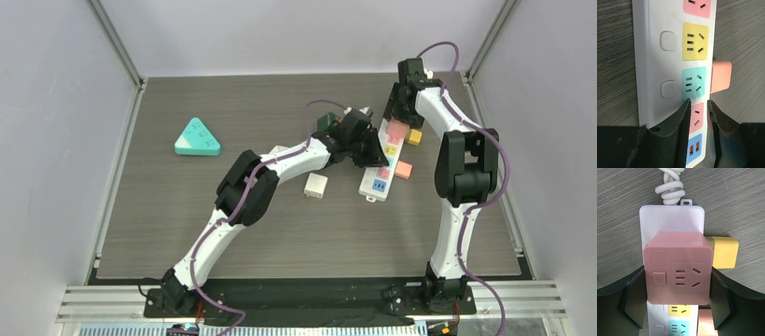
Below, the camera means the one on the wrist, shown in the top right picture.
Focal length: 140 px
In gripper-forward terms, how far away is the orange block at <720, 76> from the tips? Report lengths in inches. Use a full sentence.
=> Along where the gripper points, the separation between its tips and the orange block at <720, 76> is 1.7 in.
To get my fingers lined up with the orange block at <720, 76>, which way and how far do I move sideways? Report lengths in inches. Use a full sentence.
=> The arm's lateral step to align the jaws with the orange block at <720, 76> is 1.1 in to the right.
